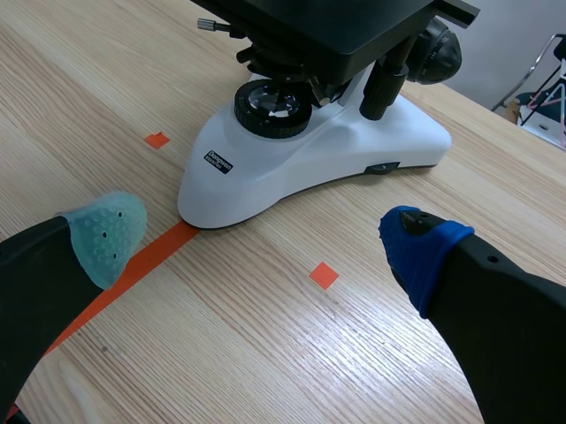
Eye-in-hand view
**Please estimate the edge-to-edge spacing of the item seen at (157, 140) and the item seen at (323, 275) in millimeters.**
196

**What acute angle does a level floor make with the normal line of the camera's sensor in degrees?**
53

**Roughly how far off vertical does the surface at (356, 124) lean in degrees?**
61

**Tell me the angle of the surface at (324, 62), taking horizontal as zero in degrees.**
88

